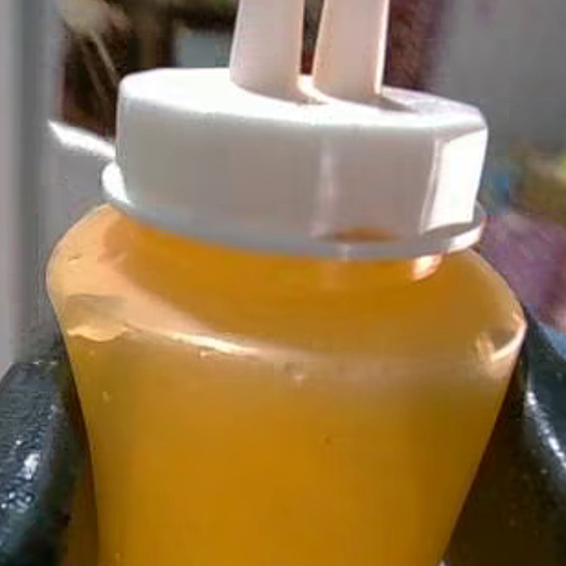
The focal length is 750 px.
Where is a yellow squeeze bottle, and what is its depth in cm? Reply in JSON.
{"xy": [294, 340], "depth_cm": 6.1}
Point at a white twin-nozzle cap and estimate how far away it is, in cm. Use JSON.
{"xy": [249, 155], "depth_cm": 6.0}
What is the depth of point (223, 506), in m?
0.067
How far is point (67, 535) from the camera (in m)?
0.062
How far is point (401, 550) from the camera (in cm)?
7.0
